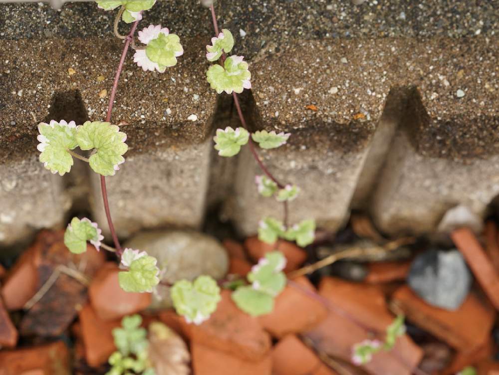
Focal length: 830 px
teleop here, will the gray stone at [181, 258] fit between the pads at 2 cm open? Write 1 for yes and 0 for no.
0
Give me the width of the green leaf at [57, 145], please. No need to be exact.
It measures about 2 cm.
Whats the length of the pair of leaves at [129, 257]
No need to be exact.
Estimated 5 cm.
